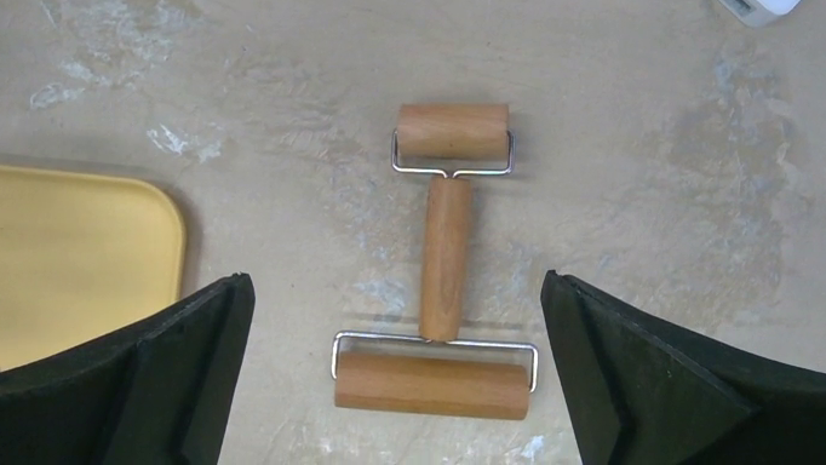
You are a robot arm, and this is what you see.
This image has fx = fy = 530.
1. The yellow tray at x=34, y=253 stays put; if you carried the roller there, would you move it right or left across the image?
left
2. Which direction on screen, down or up, brings the roller to the yellow tray at x=34, y=253?
up
